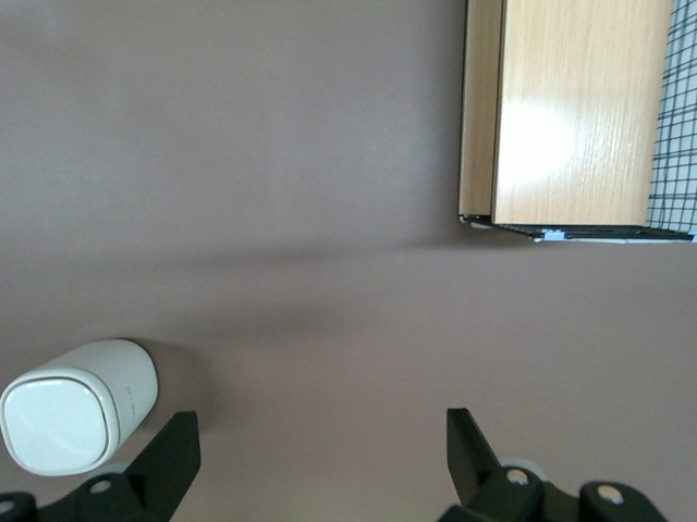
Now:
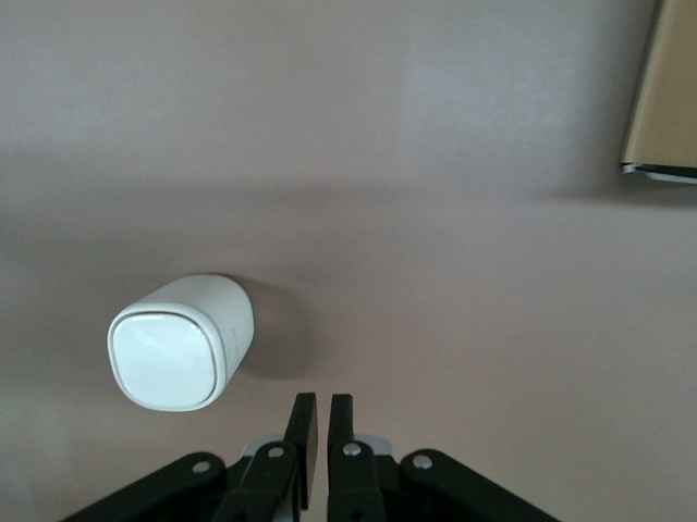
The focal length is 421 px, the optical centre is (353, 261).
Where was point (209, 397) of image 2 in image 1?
[101, 457]
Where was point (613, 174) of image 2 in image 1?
[454, 223]
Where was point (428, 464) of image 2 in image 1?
on the gripper
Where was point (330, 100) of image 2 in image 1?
[210, 178]
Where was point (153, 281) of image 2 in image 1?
[58, 350]
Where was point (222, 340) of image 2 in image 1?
[114, 399]
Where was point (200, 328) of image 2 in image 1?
[91, 390]
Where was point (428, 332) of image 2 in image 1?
[319, 375]
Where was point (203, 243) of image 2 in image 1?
[105, 310]
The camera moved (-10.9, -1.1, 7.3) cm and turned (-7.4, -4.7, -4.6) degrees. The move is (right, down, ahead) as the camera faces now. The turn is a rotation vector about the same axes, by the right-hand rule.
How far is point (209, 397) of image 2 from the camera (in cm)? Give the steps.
In image 1: (101, 457)
Lens distortion: small
Without the rotation = (101, 457) rotated by (7.4, 4.7, 4.6) degrees = (144, 370)
Disparity in x = 144 - 209 = -65 px
Pixels from centre = 144 - 353 = -209 px
Depth = (focal length * move right - pixels from centre * move ahead) / disparity = (421 * (-10.9) - (-209) * 7.3) / (-65) = (-4588.9 - (-1525.7)) / (-65) = -3063.2 / (-65) = 47.1 cm
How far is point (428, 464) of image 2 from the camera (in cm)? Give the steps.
In image 1: it moves with the camera, so can't triangulate
Depth ≈ 10.0 cm
